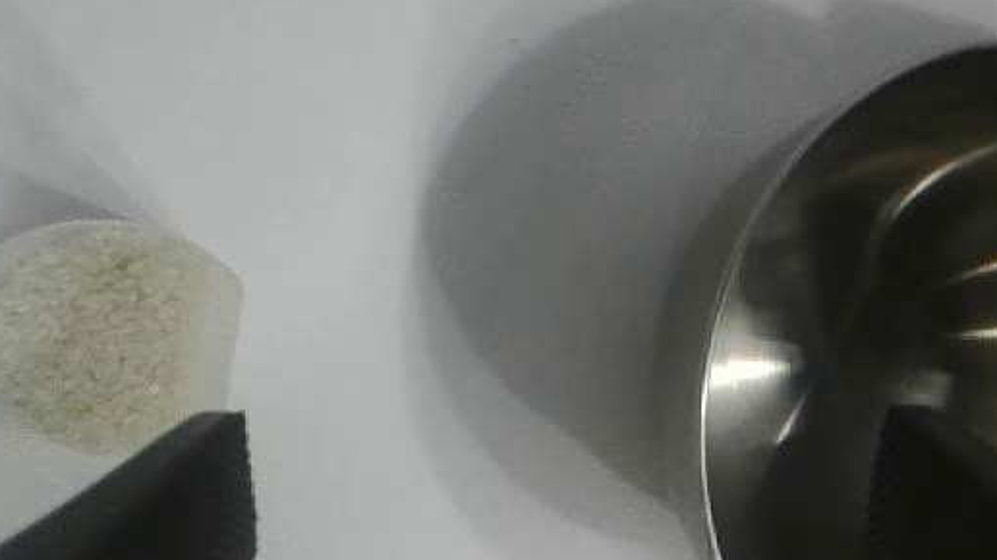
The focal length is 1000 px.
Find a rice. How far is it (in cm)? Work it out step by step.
Position in the image: (99, 313)
Opposite edges: (79, 449), (107, 225)
Apparent size = √((107 - 79)² + (449 - 225)²) = 226 px
Real size ≈ 6.3 cm
Distance = focal length · real size / apparent size = 1000 · 6.3 / 226 = 27.9 cm
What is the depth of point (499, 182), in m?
0.33
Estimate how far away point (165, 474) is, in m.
0.10
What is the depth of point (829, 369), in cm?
35.7
